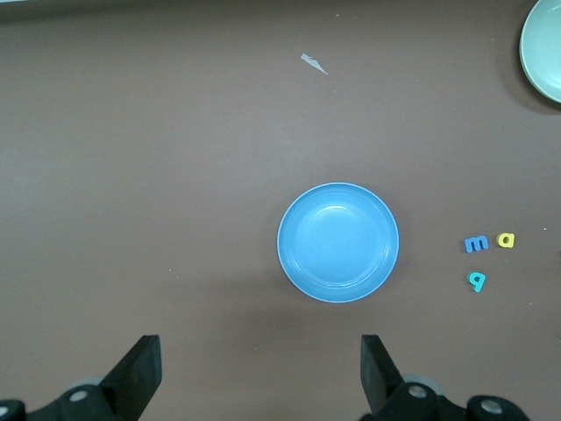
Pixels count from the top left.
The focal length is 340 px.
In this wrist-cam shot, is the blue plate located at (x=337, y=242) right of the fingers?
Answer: Yes.
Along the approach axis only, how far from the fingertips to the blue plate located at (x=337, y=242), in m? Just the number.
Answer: 0.406
